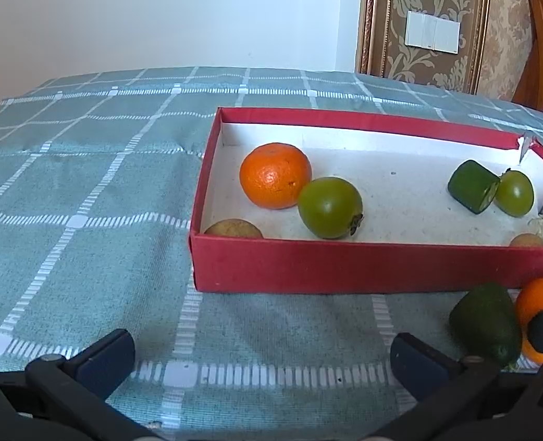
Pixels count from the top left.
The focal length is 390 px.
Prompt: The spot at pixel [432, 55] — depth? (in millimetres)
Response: 870 millimeters

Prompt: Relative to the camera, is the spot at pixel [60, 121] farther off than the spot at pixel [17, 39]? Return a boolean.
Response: false

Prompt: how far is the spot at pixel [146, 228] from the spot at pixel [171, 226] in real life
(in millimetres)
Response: 15 millimeters

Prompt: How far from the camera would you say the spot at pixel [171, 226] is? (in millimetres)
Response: 226 millimeters

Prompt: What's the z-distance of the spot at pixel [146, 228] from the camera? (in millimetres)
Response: 222 millimeters

